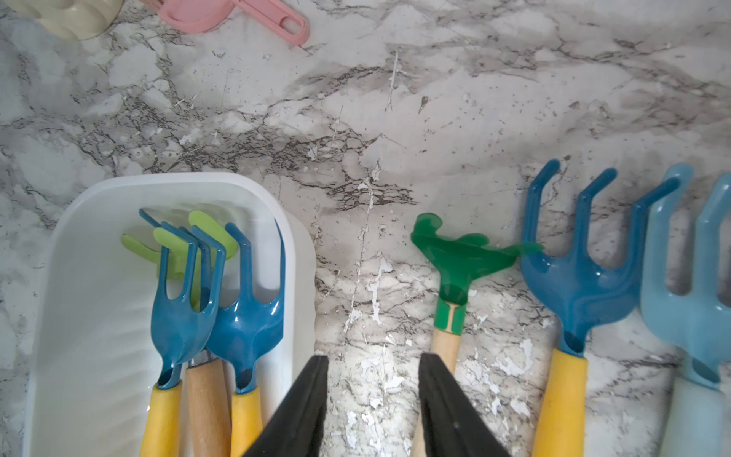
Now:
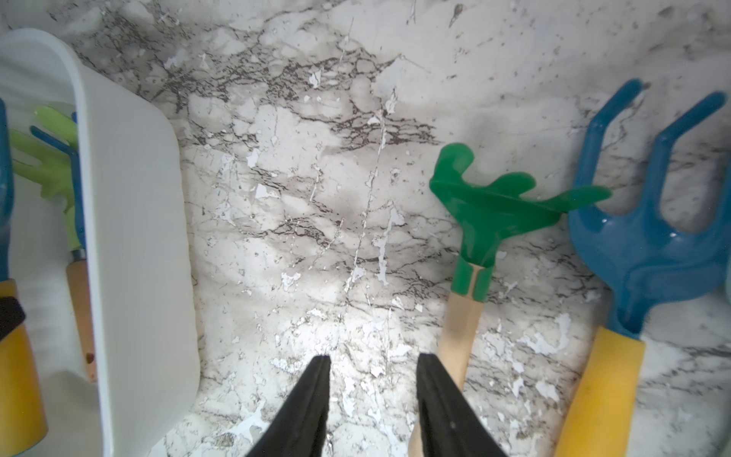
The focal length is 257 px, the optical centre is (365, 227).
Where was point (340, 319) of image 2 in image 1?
[341, 357]
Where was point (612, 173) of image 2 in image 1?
[551, 223]
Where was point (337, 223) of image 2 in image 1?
[335, 272]
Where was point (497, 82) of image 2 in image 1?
[458, 156]
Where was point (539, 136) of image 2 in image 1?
[494, 197]
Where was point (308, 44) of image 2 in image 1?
[306, 125]
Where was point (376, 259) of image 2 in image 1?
[370, 302]
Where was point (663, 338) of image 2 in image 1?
[604, 354]
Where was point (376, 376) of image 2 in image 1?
[375, 407]
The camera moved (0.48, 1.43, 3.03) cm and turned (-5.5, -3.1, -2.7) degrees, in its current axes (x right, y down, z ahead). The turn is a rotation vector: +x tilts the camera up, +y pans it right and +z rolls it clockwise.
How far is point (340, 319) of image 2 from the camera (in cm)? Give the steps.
Same point in image 1: (341, 357)
Lens distortion: small, but non-square pixels can throw off triangulation
Estimated depth ≈ 16.3 cm
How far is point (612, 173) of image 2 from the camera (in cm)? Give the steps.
Same point in image 1: (551, 223)
Lens distortion: small
Corrected for the turn = (551, 223) rotated by (5.5, 3.1, 2.7) degrees = (575, 207)
Parallax in x = 575 - 612 = -37 px
Pixels from centre = 575 - 365 = 210 px
Depth = (focal length * move right - pixels from centre * move ahead) / parallax = (257 * 0.48 - 210 * 3.03) / (-37) = (123.36 - 636.3) / (-37) = -512.94 / (-37) = 13.9 cm
